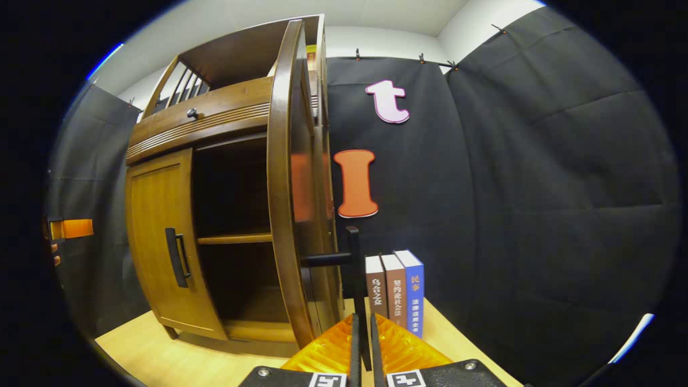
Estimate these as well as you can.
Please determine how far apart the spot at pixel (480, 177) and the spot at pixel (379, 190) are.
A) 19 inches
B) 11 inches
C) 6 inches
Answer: A
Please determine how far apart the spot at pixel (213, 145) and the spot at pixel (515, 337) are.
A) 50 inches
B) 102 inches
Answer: A
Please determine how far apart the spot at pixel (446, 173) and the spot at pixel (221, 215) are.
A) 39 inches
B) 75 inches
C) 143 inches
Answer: A
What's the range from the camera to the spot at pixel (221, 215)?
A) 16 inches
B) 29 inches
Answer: B
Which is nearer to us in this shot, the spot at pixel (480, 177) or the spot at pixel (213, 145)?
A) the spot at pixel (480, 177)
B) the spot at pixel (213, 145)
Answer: B
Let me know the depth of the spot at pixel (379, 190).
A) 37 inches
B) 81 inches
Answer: A
